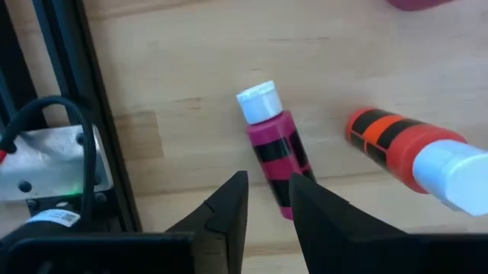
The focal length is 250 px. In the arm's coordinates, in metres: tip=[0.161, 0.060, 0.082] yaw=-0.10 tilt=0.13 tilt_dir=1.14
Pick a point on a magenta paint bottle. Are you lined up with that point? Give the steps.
Magenta paint bottle: pixel (273, 135)
Spot straight below the gripper: (257, 148)
Error right in the picture ≈ 0.010 m
Error up in the picture ≈ 0.009 m
Picture right, in the arm's axes = (cos(yaw), sin(yaw)) = (cos(-0.10), sin(-0.10)) = (0.995, -0.100)
Picture up, in the arm's axes = (-sin(yaw), cos(yaw)) = (0.100, 0.995)
Move = error right × picture right + error up × picture up = 0.010 × (0.995, -0.100) + 0.009 × (0.100, 0.995) = (0.011, 0.008) m
New position = tip + move = (0.161, 0.060) + (0.011, 0.008) = (0.172, 0.068) m
Length of the move = √(0.011² + 0.008²) = 0.014 m
Lined up (within 0.02 m)? 0.014 < 0.02, so yes
